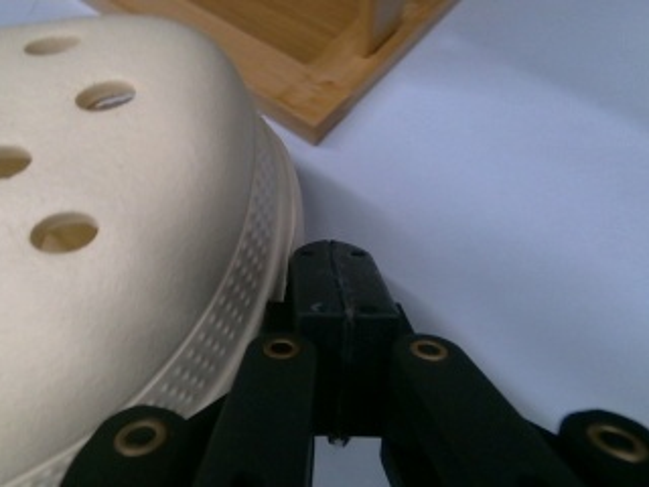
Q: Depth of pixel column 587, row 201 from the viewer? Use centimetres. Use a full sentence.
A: Pixel column 587, row 201 lies at roughly 14.3 centimetres from the camera.
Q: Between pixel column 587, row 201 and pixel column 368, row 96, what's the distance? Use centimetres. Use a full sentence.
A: Between pixel column 587, row 201 and pixel column 368, row 96, the distance is 7.8 centimetres.
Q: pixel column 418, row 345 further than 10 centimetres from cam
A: Nope.
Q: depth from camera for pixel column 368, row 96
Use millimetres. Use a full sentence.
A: From where the picture was taken, pixel column 368, row 96 is about 160 millimetres away.
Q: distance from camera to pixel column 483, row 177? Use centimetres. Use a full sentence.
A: The depth of pixel column 483, row 177 is 14.7 centimetres.
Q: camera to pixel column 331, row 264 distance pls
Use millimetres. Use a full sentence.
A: From where the picture was taken, pixel column 331, row 264 is about 91 millimetres away.
